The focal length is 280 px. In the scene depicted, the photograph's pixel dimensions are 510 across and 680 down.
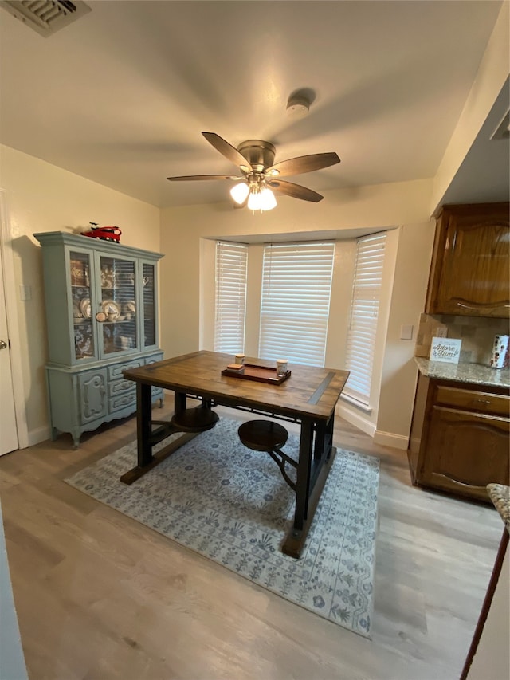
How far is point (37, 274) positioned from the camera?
2.42 meters

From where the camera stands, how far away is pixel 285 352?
3621 mm

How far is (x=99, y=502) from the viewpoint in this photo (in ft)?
6.11

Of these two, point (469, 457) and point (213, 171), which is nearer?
point (469, 457)

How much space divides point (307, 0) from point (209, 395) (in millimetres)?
1814

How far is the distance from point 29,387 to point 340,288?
322 cm

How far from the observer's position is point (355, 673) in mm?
1081

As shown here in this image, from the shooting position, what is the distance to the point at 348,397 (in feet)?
10.6

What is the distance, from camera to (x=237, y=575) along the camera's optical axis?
143cm

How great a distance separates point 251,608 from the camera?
1.29 m

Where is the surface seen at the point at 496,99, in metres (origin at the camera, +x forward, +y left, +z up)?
(1.04, -0.90, 0.90)

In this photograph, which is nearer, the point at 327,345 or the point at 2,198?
the point at 2,198

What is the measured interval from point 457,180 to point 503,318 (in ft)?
4.00

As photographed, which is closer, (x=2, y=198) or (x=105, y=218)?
(x=2, y=198)

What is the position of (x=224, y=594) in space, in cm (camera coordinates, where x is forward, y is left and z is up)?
(134, 15, -123)

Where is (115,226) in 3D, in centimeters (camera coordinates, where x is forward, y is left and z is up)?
(295, 147, 120)

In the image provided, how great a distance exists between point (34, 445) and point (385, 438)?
3.26 meters

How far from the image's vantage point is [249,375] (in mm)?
2076

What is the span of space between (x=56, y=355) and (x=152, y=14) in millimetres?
2402

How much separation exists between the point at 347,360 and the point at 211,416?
1.79 m

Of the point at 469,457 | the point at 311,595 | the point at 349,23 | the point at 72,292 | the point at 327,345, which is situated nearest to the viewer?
the point at 349,23

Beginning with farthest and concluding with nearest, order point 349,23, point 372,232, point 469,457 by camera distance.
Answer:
point 372,232 → point 469,457 → point 349,23

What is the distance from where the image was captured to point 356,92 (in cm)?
143
